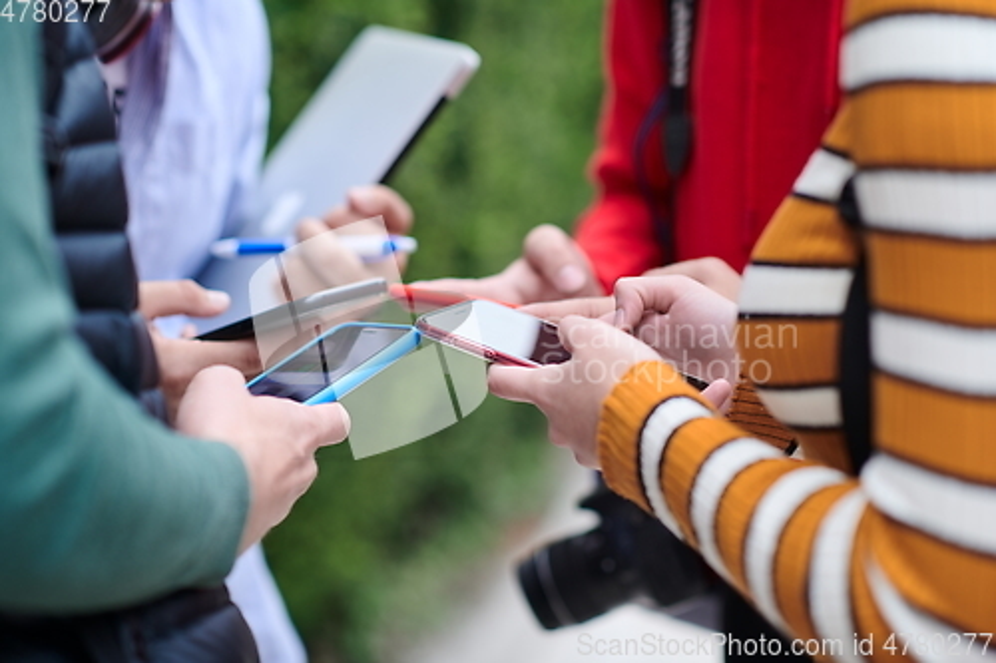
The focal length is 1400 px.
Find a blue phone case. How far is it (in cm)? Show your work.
Pixel: (359, 369)
Endpoints: (248, 387), (421, 339)
Size in the image = sqrt((421 - 248)^2 + (387 - 339)^2) = 180 px
True size: about 10.6 cm
Depth = focal length * true size / size in the image = 1400 * 10.6 / 180 = 82.4 cm
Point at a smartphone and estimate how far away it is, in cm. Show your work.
Pixel: (299, 311)
Endpoints: (198, 339), (385, 285)
Size in the image = sqrt((385 - 198)^2 + (339 - 285)^2) = 195 px
True size: about 12.1 cm
Depth = focal length * true size / size in the image = 1400 * 12.1 / 195 = 86.9 cm
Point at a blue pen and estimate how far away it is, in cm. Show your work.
Pixel: (349, 241)
Endpoints: (212, 247), (417, 245)
Size in the image = sqrt((417 - 212)^2 + (247 - 245)^2) = 205 px
True size: about 14.1 cm
Depth = focal length * true size / size in the image = 1400 * 14.1 / 205 = 96.3 cm
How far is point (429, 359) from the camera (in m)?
0.84
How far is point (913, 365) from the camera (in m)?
0.66
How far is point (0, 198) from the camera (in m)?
0.62
